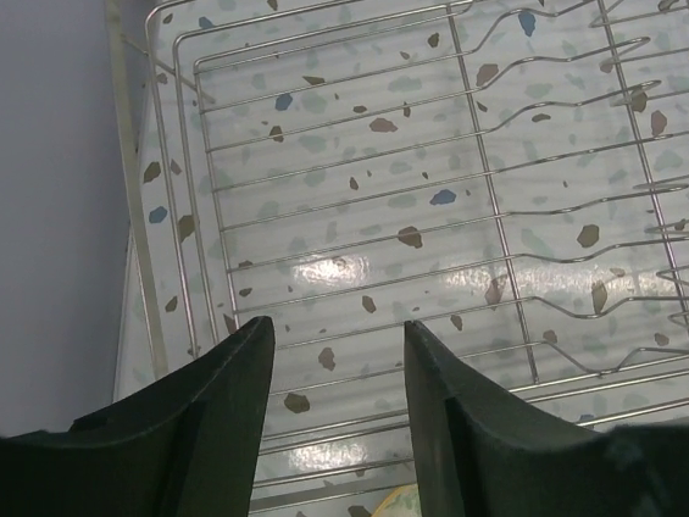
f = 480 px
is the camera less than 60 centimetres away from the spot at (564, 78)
Yes
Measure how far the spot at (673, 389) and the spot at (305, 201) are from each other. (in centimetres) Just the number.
29.9
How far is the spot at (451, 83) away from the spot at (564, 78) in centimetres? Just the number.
8.6
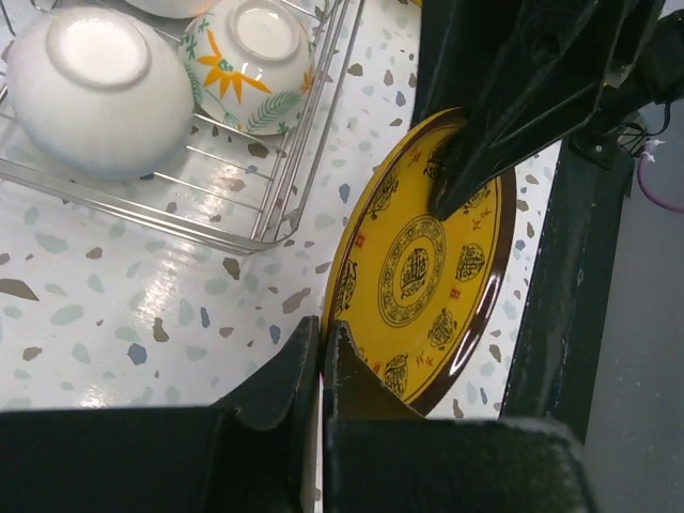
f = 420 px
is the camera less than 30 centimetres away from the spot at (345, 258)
Yes
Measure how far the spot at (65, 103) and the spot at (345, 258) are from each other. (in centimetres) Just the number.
22.3
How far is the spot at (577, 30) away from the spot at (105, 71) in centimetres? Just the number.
25.7
